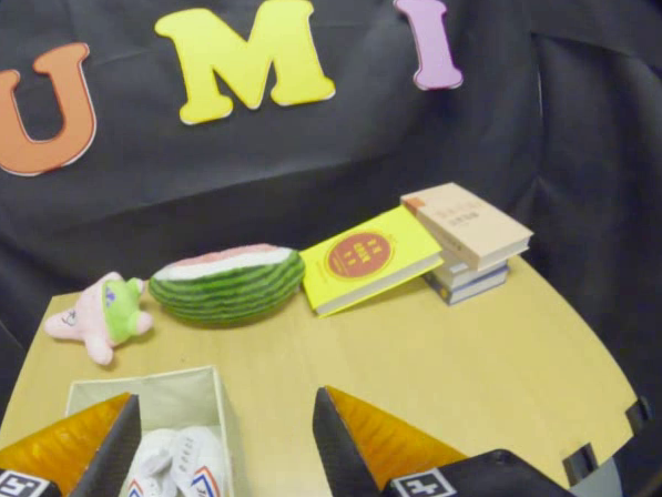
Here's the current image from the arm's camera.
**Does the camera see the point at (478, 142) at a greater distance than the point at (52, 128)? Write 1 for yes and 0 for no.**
1

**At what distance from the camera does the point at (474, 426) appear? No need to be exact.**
Roughly 452 mm.

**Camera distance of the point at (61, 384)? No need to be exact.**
Roughly 482 mm.

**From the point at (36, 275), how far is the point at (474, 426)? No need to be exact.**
Roughly 1049 mm.

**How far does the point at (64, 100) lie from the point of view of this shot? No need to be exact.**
Roughly 527 mm.

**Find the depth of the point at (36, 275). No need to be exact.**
Roughly 690 mm.

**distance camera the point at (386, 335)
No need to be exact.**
Roughly 632 mm.

